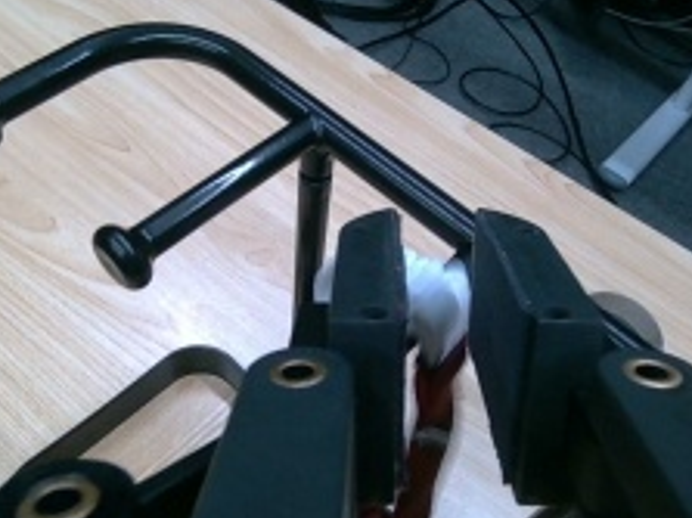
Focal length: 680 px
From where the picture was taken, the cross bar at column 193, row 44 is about 15.1 cm away.
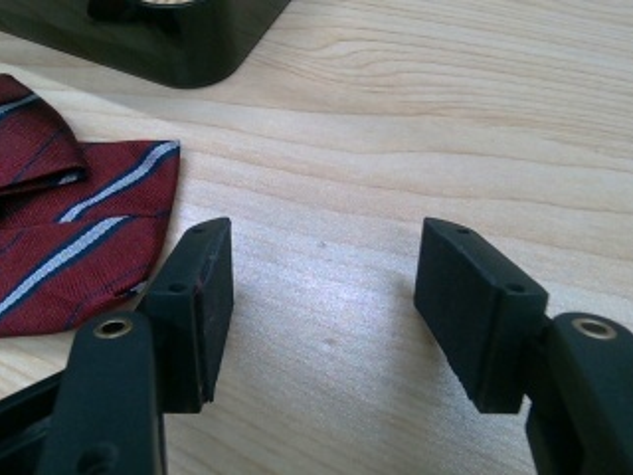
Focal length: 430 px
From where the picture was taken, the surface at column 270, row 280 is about 11.1 cm away.
